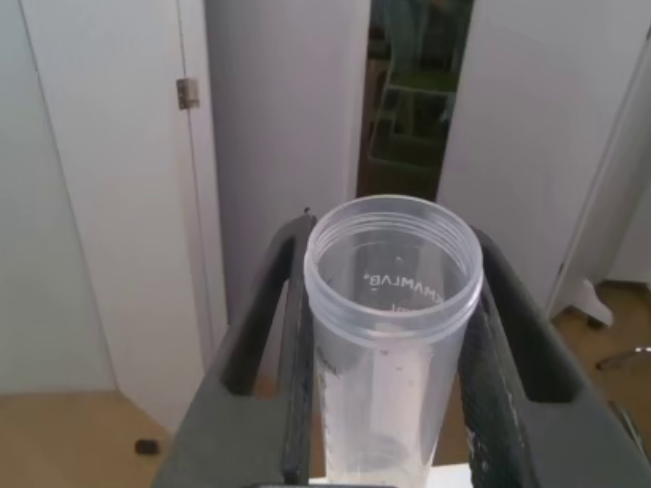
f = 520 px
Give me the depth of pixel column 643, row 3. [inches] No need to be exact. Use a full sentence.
The camera is separated from pixel column 643, row 3 by 42 inches.
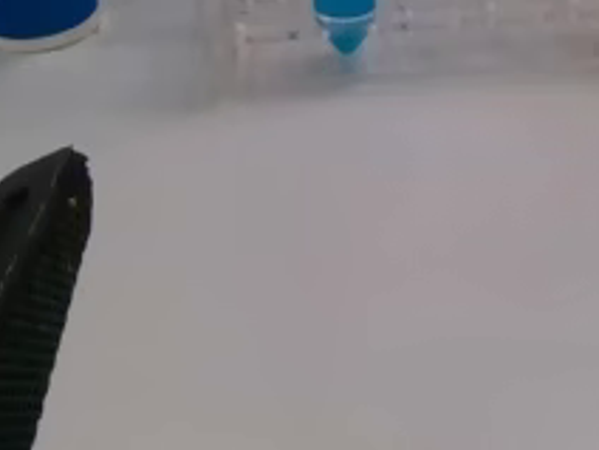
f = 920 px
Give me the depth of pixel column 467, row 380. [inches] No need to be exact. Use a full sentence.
The camera is separated from pixel column 467, row 380 by 11 inches.
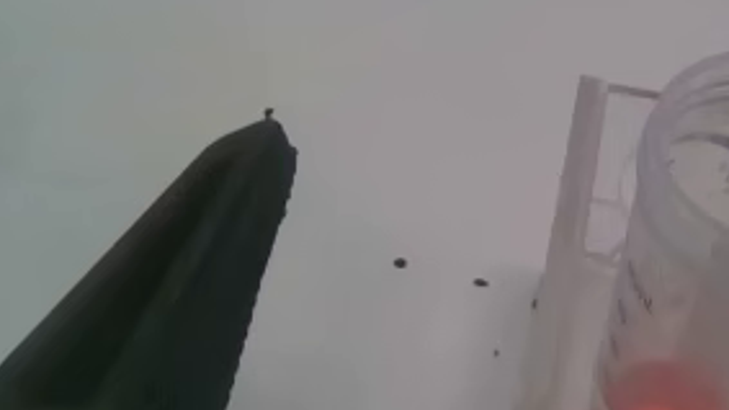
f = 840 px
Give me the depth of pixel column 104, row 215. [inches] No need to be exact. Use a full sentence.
The camera is separated from pixel column 104, row 215 by 9 inches.
